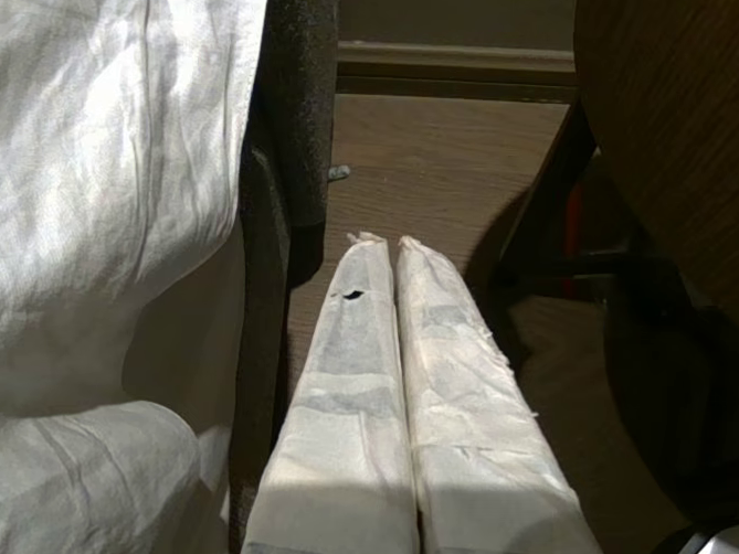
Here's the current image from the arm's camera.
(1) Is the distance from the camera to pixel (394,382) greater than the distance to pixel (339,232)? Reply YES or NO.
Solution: NO
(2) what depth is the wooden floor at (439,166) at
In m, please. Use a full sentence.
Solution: Along the camera's viewing axis, the wooden floor at (439,166) is 0.806 meters out.
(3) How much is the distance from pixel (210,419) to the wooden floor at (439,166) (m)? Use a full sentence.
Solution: The estimated distance from the wooden floor at (439,166) to pixel (210,419) is 0.519 meters.
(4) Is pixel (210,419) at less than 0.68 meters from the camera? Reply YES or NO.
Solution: YES
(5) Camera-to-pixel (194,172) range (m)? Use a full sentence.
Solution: Measured from the camera, pixel (194,172) is 0.204 meters away.
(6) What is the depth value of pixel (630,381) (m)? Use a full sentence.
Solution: In this image, the depth of pixel (630,381) is roughly 0.743 meters.
